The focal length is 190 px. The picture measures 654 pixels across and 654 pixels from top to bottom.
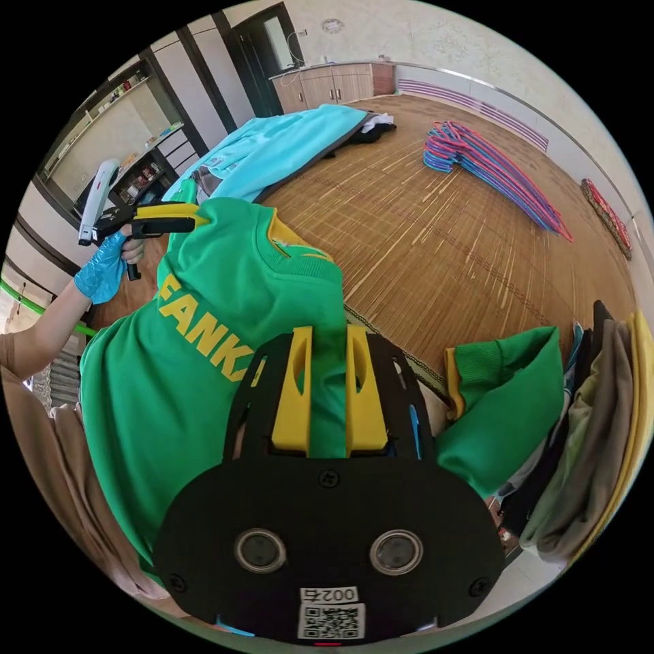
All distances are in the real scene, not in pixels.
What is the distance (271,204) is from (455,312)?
40.9cm

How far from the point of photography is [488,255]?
25.4cm

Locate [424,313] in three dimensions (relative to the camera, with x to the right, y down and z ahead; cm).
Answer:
(12.7, -2.4, 23.6)

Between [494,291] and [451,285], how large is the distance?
3.37 inches

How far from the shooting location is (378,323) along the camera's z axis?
0.238 m

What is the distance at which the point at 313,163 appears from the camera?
14.81 inches

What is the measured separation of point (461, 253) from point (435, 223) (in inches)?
2.95

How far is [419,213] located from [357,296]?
0.220 meters

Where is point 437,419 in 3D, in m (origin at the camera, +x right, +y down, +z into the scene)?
(0.129, 0.106, 0.193)

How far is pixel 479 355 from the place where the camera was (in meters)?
0.186

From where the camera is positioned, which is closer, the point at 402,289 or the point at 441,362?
the point at 441,362

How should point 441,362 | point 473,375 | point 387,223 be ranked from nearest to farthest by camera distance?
point 473,375 < point 441,362 < point 387,223

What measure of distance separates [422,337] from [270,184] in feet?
1.455

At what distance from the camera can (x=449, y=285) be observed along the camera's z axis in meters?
0.244

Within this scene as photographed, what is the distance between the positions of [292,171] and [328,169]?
8.9 centimetres

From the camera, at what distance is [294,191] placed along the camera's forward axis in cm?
35.5

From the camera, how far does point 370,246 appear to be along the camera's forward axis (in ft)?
0.914

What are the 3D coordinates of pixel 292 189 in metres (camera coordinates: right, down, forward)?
(-0.083, -0.318, 0.358)

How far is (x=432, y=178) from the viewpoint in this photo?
330 mm

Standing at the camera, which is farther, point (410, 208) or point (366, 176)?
point (366, 176)

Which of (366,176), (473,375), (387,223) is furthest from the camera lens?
(366,176)

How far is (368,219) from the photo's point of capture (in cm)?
29.9

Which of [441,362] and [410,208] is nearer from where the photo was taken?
[441,362]
